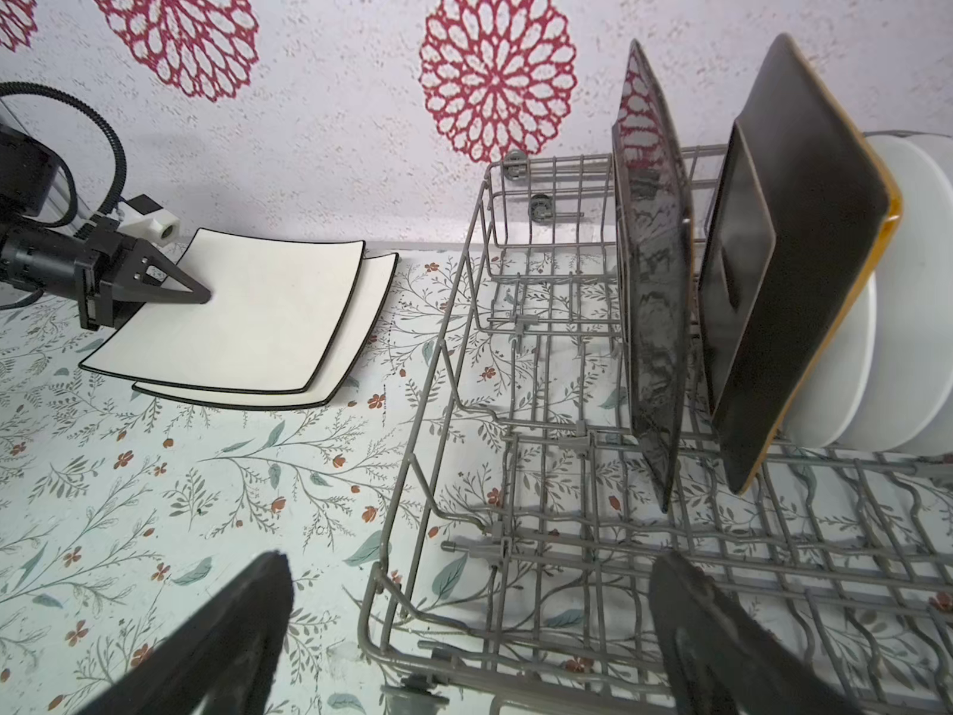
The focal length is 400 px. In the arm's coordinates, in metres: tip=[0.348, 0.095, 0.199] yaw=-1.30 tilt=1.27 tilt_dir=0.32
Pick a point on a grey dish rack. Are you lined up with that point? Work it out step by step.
Grey dish rack: pixel (523, 434)
Spot straight below the gripper: (519, 697)
Offset right in the picture ≈ 0.018 m
Offset up in the picture ≈ 0.158 m
Picture right, in the arm's axes = (cos(yaw), sin(yaw)) = (cos(-1.30), sin(-1.30)) = (0.267, -0.964)
Picture up, in the arm's axes = (-sin(yaw), cos(yaw)) = (0.964, 0.267)
Move = offset right * picture right + offset up * picture up = 0.018 * (0.267, -0.964) + 0.158 * (0.964, 0.267) = (0.157, 0.025) m
Goal = tip + move = (0.348, 0.095) + (0.157, 0.025) = (0.505, 0.120) m
Distance to move = sqrt(0.157^2 + 0.025^2) = 0.159 m
Lined up (within 0.02 m)? 0.159 >= 0.02, so no
